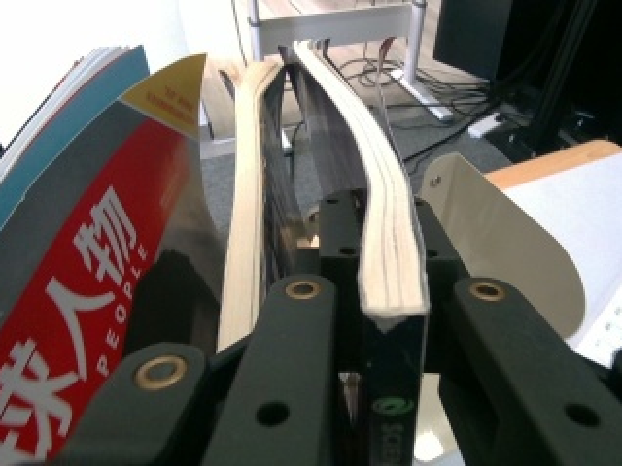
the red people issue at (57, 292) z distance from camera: 12.4cm
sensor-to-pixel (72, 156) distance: 13.3cm
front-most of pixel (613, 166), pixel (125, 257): Pixel (125, 257)
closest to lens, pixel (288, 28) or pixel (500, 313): Pixel (500, 313)
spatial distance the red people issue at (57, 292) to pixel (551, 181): 57.4cm
